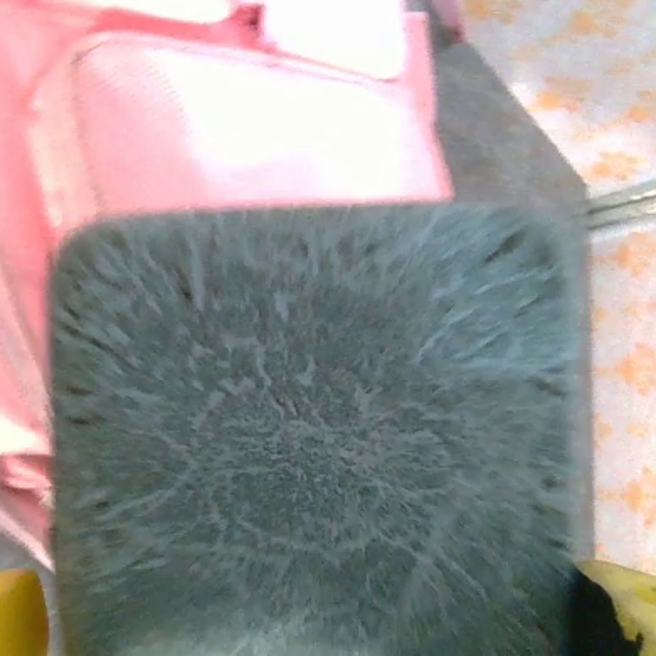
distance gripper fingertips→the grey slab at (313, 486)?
0.022 m.
